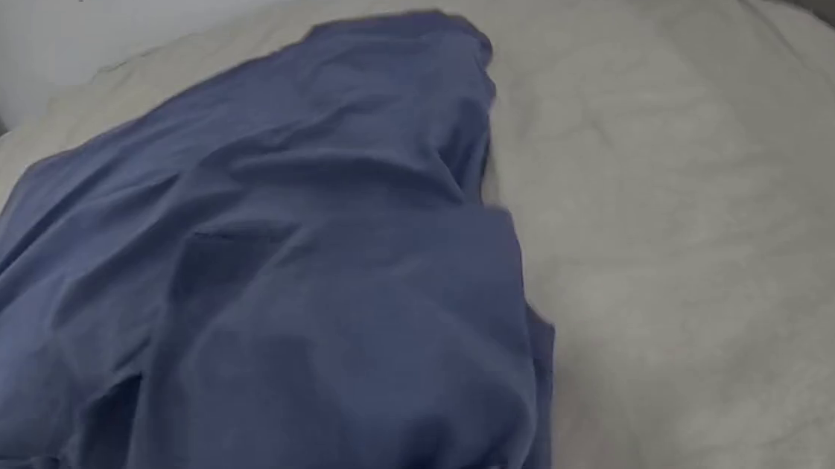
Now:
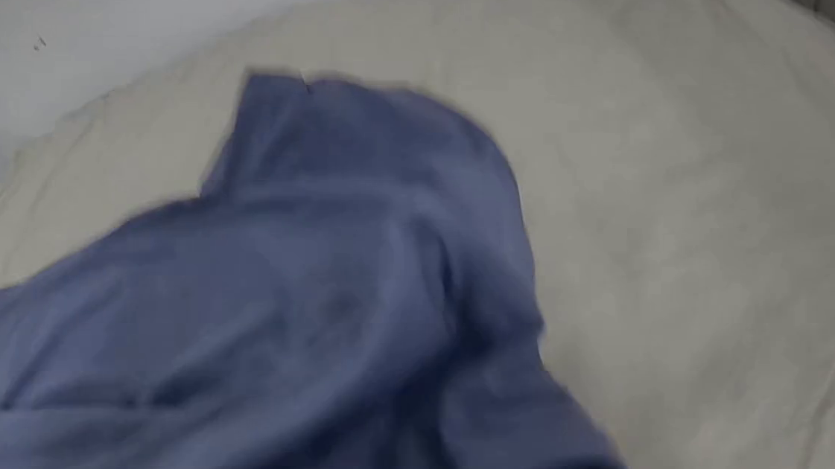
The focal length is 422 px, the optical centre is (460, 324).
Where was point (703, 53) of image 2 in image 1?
[746, 66]
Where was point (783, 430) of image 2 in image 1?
[810, 423]
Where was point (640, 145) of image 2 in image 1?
[681, 139]
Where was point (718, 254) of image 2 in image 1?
[753, 247]
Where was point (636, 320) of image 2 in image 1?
[671, 297]
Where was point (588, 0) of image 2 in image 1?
[636, 6]
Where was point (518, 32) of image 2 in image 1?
[567, 26]
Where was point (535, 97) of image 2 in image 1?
[580, 85]
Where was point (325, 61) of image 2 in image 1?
hidden
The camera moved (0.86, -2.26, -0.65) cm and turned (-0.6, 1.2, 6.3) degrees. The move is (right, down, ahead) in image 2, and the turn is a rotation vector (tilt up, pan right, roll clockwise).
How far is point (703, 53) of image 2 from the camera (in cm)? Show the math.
In image 1: (746, 66)
Lens distortion: too large to triangulate
Estimated depth ~ 31.3 cm
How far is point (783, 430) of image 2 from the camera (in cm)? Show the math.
In image 1: (810, 423)
Lens distortion: too large to triangulate
Estimated depth ~ 14.9 cm
